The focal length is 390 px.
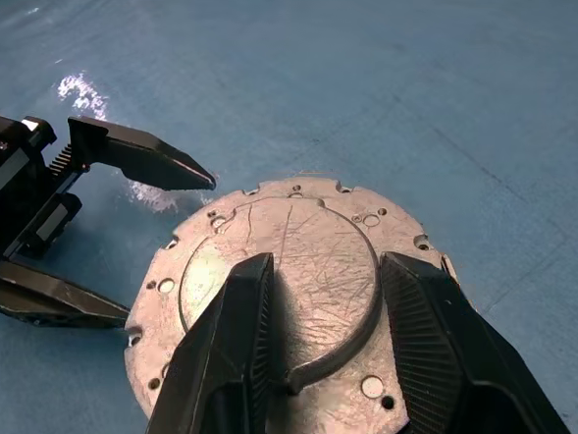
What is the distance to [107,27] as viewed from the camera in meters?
0.383

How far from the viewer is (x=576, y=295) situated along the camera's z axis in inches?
5.56

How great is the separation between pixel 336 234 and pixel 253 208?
2.8 cm

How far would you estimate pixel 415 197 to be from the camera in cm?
18.1

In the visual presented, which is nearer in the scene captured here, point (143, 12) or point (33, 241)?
point (33, 241)

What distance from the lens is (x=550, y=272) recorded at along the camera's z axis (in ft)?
0.486

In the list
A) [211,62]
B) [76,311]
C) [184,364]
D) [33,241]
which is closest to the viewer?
[184,364]

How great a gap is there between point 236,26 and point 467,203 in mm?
249

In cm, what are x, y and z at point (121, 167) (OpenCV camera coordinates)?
(-8.3, -2.5, 19.1)

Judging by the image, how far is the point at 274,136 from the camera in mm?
229

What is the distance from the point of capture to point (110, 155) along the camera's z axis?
0.612 ft

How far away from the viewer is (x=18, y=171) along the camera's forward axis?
0.501ft

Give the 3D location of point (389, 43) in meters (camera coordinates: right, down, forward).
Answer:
(0.066, -0.114, 0.257)

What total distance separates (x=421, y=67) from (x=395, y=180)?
9.0 centimetres

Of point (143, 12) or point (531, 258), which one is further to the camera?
point (143, 12)

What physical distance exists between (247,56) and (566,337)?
0.852 ft

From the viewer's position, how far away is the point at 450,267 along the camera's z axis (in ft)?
0.339

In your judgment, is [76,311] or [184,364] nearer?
[184,364]

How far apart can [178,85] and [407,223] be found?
23.3cm

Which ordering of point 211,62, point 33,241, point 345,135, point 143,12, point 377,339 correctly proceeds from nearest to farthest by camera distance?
point 377,339 < point 33,241 < point 345,135 < point 211,62 < point 143,12

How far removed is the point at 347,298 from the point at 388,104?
158 mm

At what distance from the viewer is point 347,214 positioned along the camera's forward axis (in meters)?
0.120

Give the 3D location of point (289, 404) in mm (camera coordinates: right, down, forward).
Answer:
(0, 41, 83)
